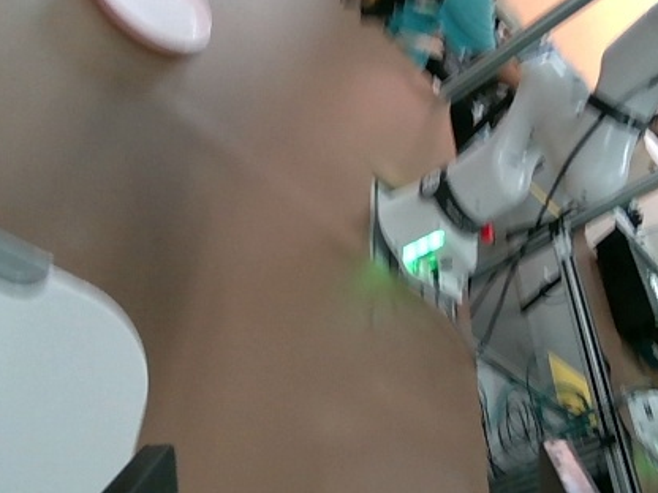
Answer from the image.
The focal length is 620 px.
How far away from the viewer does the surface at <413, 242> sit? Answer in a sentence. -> I'd say 101.2 centimeters.
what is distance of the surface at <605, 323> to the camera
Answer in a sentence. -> It's about 177.7 centimeters away.
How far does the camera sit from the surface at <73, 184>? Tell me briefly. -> 64.4 centimeters.
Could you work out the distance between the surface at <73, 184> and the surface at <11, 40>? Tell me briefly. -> About 17.6 centimeters apart.
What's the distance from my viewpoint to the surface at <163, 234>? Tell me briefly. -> 69.4 centimeters.
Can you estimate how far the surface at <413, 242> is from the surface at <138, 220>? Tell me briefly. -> roughly 47.8 centimeters
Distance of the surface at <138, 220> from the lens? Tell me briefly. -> Estimated at 67.9 centimeters.
